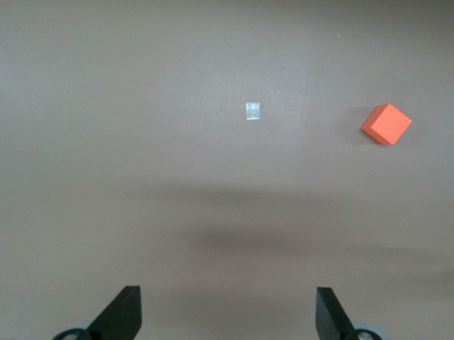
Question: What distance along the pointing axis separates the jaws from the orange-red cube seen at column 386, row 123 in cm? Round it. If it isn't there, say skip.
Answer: 33 centimetres more.

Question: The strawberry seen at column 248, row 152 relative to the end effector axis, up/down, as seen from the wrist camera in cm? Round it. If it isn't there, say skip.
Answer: skip

